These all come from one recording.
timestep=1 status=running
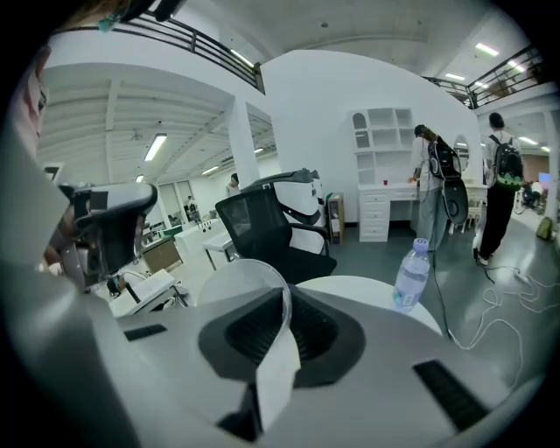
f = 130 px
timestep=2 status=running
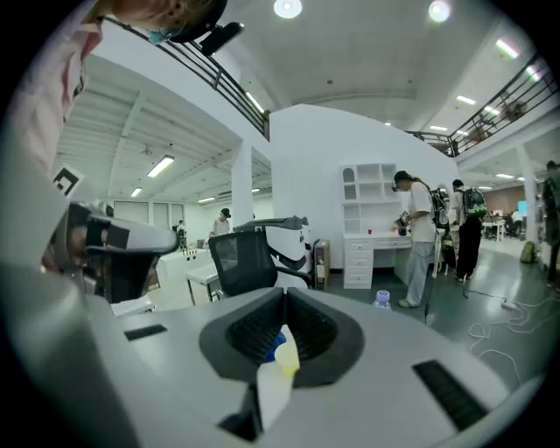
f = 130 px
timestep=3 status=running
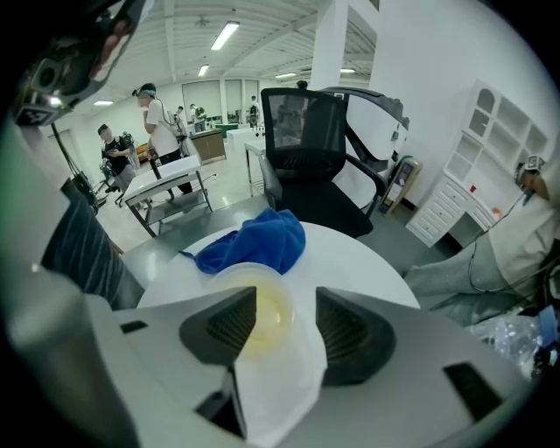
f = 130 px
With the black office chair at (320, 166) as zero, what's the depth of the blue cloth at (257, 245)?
approximately -1.7 feet

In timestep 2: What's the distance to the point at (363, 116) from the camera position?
approximately 6.2 feet

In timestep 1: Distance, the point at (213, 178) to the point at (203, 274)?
approximately 14.8 feet

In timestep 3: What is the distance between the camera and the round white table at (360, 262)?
approximately 0.7 feet

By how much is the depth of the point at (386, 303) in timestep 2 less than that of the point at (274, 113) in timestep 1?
5.8 feet

